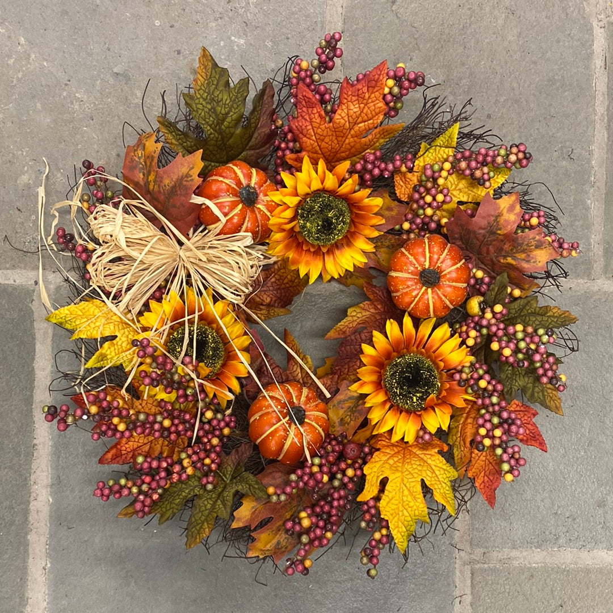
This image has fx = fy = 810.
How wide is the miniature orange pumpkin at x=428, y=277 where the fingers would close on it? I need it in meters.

0.089

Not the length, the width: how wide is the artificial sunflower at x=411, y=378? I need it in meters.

0.133

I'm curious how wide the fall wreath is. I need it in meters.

0.547

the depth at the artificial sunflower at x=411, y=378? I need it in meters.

0.829

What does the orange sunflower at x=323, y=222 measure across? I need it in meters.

0.127

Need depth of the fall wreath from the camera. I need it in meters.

0.851

